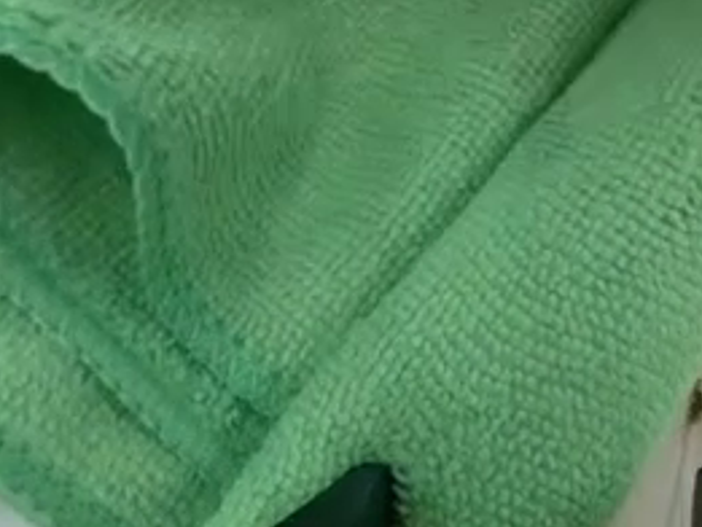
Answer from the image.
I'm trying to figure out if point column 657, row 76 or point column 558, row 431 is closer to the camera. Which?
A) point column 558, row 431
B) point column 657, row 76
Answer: A)
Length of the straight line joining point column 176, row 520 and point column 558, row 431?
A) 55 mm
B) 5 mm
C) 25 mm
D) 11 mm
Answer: A)
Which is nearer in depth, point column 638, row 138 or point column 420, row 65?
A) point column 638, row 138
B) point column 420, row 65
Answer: A)
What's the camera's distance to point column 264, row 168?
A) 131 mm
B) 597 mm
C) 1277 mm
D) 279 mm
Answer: A)
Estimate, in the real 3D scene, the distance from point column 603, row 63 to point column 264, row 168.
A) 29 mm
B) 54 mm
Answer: B)
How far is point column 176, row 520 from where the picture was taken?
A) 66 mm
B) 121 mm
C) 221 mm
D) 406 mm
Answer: B)
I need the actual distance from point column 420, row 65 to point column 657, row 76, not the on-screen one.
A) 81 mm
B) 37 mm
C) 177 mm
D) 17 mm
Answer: B)
